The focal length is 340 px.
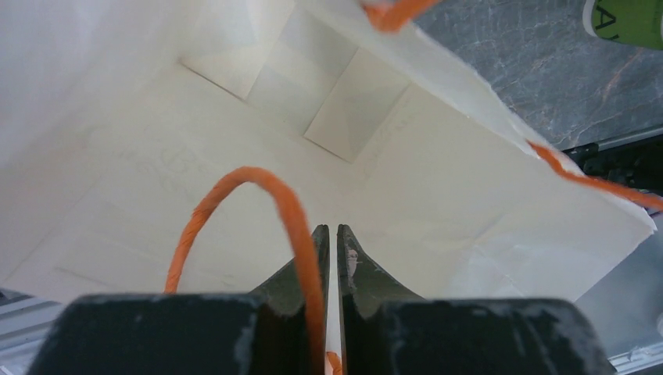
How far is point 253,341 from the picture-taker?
32mm

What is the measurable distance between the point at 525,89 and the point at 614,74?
0.379 ft

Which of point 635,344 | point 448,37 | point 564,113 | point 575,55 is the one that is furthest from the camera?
point 635,344

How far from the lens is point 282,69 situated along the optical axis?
33.7 cm

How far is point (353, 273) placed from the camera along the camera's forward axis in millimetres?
90

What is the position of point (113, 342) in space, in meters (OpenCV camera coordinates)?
(-0.021, 0.014, 0.031)

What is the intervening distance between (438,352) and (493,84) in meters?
0.413

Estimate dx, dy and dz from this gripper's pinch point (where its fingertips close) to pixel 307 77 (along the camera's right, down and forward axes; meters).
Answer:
(-0.028, -0.132, 0.196)

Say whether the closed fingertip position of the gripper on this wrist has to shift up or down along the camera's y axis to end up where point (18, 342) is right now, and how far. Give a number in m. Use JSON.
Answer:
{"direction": "down", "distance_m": 0.176}

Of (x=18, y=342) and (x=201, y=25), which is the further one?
(x=18, y=342)

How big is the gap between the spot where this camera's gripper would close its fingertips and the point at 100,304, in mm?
118

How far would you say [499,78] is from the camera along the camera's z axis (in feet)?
1.247

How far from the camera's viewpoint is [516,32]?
360 millimetres

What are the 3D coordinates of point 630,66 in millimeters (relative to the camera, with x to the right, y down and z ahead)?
(352, -147, 401)

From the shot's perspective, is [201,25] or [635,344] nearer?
[201,25]

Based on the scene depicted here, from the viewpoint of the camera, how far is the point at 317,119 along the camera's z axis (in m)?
0.364

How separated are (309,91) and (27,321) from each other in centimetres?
44.5

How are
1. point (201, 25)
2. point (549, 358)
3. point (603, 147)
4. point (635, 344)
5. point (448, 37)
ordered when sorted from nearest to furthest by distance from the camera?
1. point (549, 358)
2. point (201, 25)
3. point (448, 37)
4. point (603, 147)
5. point (635, 344)

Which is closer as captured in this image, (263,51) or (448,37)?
(263,51)

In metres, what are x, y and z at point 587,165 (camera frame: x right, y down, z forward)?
(0.336, -0.031, 0.449)

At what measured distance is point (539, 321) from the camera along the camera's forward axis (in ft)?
0.105

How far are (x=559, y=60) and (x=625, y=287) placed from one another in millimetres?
464

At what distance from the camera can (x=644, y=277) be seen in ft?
1.942

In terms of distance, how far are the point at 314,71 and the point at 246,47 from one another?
2.72 inches

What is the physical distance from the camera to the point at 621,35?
328 mm

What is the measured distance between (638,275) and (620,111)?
339 millimetres

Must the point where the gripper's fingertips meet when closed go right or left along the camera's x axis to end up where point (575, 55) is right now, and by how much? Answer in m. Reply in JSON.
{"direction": "right", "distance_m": 0.276}
